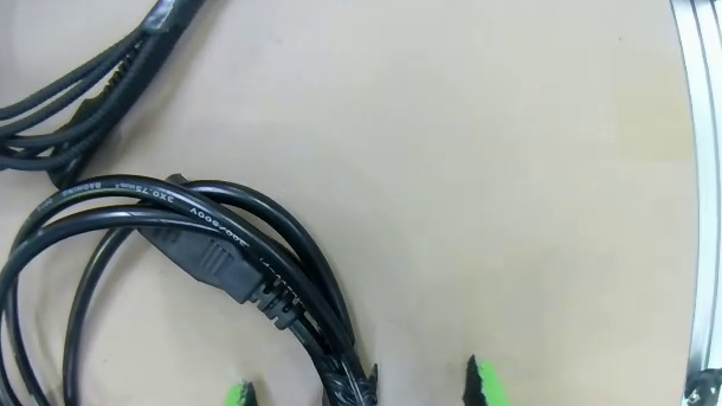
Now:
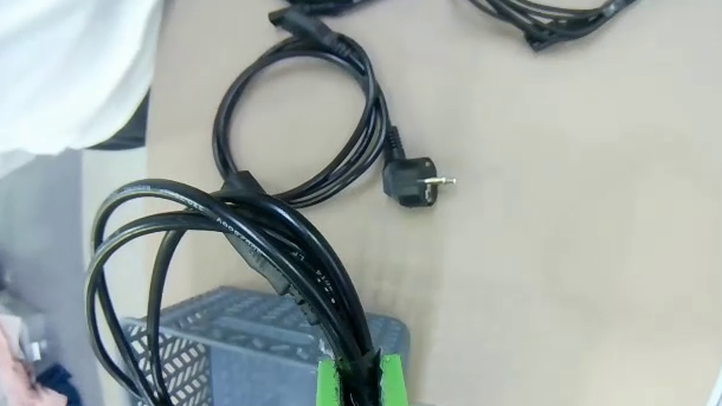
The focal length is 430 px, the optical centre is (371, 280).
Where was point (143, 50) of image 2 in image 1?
out of view
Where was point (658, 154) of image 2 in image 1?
[407, 283]
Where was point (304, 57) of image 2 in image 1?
out of view
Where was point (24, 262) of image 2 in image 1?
out of view
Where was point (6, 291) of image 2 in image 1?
out of view
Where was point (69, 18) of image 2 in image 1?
out of view
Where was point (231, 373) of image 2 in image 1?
out of view
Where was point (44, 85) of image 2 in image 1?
out of view
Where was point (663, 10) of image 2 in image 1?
out of view
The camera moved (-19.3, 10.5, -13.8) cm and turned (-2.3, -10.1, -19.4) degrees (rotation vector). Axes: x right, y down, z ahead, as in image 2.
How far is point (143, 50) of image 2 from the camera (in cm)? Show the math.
Same point in image 1: out of view, so can't triangulate
Depth ≈ 33.9 cm
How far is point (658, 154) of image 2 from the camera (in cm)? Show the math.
Same point in image 1: (407, 283)
Lens distortion: too large to triangulate
Depth ≈ 28.0 cm
